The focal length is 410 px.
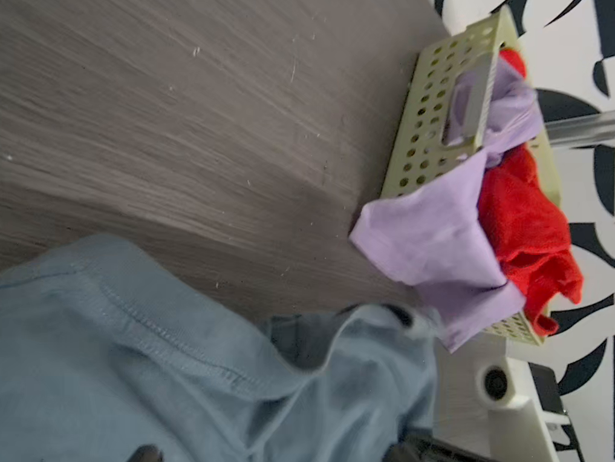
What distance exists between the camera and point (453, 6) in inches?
20.94

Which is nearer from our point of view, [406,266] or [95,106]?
[95,106]

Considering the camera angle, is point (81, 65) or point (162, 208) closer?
point (81, 65)

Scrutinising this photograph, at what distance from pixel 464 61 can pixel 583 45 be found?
11.71 inches

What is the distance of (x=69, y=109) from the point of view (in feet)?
0.57

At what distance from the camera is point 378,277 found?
380 mm

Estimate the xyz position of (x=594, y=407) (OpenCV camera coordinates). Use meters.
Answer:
(0.422, 0.247, 0.648)

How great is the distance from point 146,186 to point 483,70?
0.29 m

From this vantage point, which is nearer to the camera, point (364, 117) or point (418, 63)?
point (364, 117)

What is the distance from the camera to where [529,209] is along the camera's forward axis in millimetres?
351

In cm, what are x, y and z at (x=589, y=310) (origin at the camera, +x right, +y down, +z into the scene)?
(43.3, 11.7, 68.1)

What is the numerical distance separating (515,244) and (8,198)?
0.34 metres

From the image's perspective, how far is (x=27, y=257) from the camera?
6.19 inches

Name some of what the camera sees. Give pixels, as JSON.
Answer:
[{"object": "blue cloth", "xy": [112, 382]}]

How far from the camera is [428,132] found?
378mm

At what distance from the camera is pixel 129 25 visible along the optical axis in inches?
7.72

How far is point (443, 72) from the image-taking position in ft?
1.33

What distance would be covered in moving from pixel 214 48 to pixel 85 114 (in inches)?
3.60
